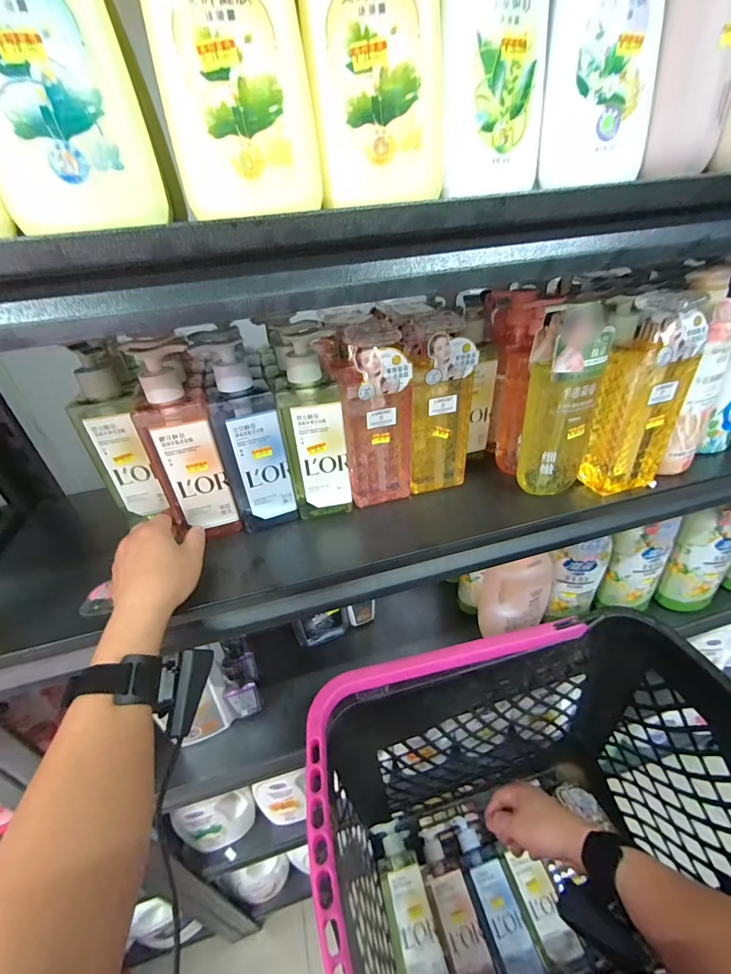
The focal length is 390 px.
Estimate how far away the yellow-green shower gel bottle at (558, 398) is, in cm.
43.4
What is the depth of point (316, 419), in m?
0.42
